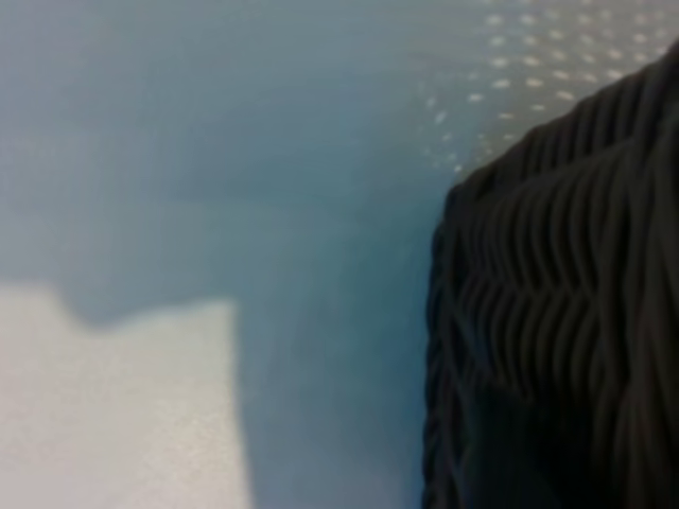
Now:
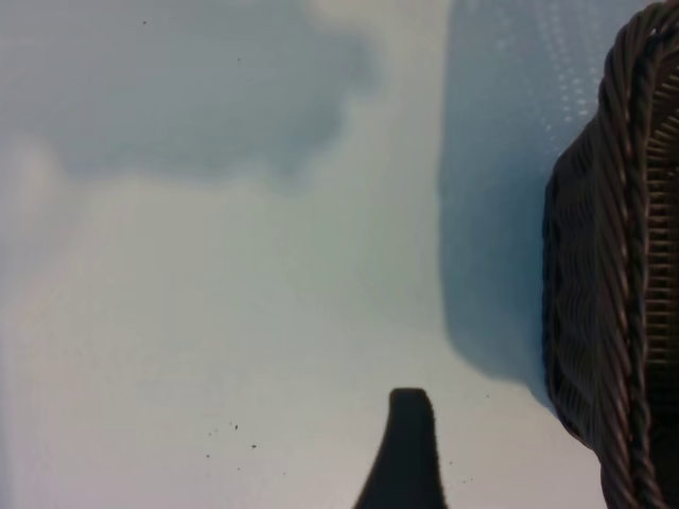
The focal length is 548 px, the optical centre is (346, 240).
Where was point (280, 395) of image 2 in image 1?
out of view
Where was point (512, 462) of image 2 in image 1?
out of view
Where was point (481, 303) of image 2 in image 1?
[402, 393]
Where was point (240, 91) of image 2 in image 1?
out of view
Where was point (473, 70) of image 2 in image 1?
out of view
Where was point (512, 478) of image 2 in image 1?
out of view
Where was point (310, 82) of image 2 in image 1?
out of view
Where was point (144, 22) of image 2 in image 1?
out of view
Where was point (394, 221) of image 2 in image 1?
[248, 265]
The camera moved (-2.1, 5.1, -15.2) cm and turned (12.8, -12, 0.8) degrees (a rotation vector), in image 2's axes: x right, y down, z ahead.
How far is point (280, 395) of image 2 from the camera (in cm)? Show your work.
In image 1: out of view, so can't triangulate
Estimated depth ≈ 28.2 cm
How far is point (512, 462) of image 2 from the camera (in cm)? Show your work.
In image 1: out of view, so can't triangulate
Estimated depth ≈ 30.3 cm
